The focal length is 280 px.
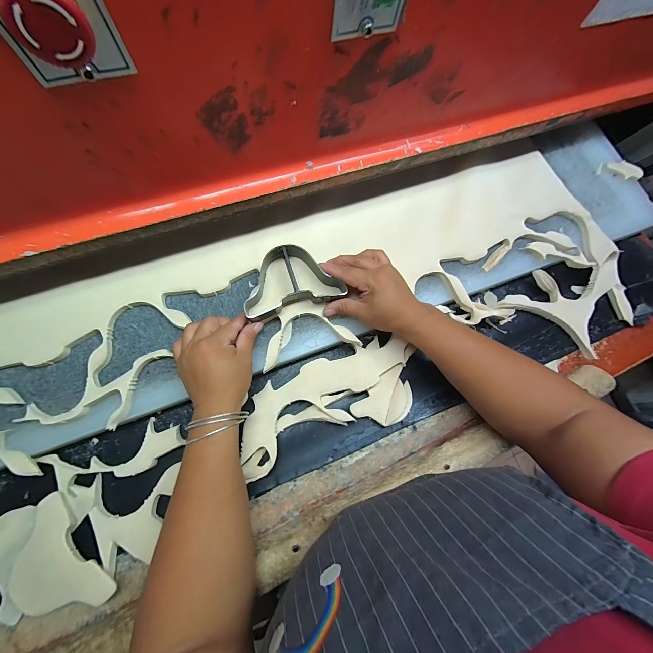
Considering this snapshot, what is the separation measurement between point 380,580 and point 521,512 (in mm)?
104

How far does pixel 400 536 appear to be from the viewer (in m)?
0.208

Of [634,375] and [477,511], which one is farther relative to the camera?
[634,375]

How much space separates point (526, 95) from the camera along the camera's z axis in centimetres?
36.7

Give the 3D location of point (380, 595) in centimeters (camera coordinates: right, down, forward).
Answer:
(3.2, 16.2, 17.0)

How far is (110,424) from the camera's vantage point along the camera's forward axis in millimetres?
328

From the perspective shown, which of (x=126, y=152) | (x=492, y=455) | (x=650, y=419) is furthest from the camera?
(x=650, y=419)

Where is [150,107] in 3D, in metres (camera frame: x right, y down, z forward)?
(-0.141, -0.175, 0.225)

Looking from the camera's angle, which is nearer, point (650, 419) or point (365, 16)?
point (365, 16)

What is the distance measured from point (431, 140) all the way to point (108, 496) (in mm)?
610

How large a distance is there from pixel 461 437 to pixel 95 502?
0.458 m

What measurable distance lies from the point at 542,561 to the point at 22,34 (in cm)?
40.8

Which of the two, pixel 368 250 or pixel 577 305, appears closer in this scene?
pixel 368 250

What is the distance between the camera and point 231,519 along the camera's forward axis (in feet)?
0.900

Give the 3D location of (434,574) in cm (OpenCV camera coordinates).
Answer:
(6.5, 14.8, 16.9)

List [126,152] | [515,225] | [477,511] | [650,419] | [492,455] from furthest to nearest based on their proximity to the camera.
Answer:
[650,419]
[515,225]
[492,455]
[126,152]
[477,511]

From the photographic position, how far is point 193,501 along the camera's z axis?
270mm

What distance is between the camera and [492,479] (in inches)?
8.88

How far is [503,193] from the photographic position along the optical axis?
0.465 m

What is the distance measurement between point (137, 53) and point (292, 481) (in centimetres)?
43.2

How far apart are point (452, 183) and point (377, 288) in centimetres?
26.6

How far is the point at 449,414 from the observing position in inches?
16.05

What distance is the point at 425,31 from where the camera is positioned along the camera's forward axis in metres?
0.253
